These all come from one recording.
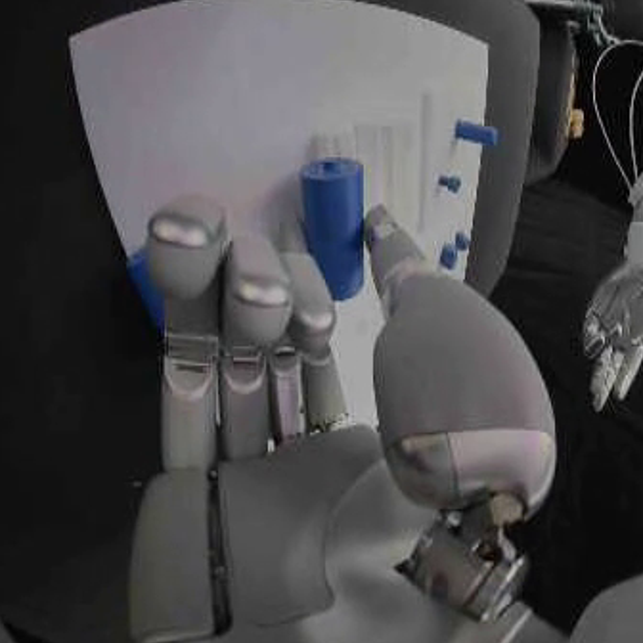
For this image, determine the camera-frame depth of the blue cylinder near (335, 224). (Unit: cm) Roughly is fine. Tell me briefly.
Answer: Close to 12 cm.
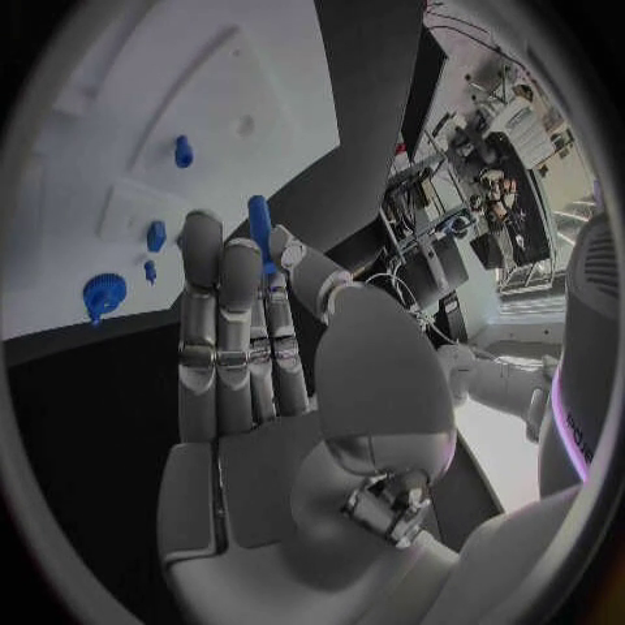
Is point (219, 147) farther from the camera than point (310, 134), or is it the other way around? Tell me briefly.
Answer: Point (310, 134), it's more distant.
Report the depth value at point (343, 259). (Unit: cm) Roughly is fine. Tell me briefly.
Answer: Its depth is about 133 cm.
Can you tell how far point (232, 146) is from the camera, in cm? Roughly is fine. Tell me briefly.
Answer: It's roughly 12 cm from the lens.
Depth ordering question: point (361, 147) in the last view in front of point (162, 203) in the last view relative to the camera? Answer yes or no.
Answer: no
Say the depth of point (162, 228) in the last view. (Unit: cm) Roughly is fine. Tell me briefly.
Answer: Maybe 13 cm.
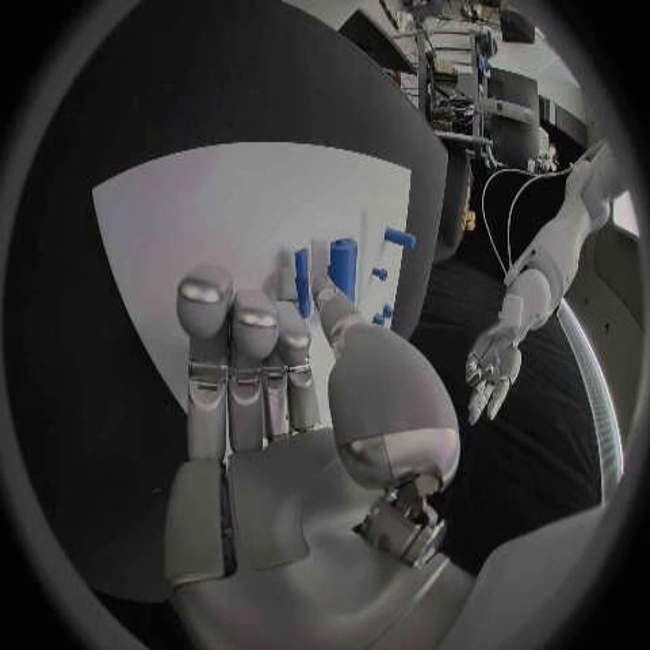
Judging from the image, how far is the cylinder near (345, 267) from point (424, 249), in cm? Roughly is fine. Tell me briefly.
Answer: My estimate is 44 cm.
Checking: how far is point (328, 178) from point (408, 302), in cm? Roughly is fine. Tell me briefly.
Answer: Roughly 43 cm.
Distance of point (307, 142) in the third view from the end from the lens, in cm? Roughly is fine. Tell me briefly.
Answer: 13 cm from the camera.
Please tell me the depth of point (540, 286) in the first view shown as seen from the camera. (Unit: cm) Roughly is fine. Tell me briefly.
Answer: 102 cm.
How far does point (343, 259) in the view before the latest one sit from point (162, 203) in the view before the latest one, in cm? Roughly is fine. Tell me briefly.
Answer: Approximately 130 cm.
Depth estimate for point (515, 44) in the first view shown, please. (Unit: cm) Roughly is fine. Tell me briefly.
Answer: 24 cm or so.
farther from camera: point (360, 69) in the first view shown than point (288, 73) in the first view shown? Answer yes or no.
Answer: yes
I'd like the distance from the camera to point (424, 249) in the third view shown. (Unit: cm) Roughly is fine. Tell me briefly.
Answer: It's roughly 47 cm from the lens.
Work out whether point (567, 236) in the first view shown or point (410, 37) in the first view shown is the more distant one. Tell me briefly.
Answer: It's point (567, 236) in the first view shown.
